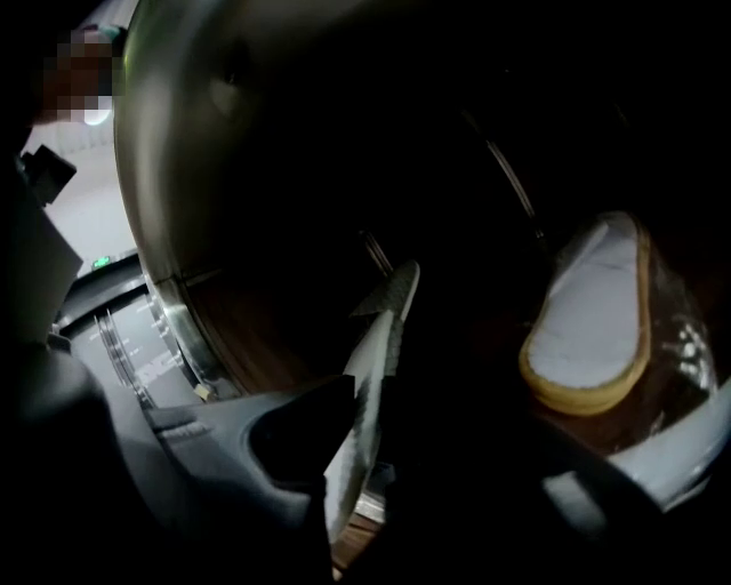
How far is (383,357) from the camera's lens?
0.11 metres

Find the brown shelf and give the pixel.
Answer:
(257, 330)

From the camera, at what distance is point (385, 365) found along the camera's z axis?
10.6cm

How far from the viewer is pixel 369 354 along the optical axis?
11.2 cm
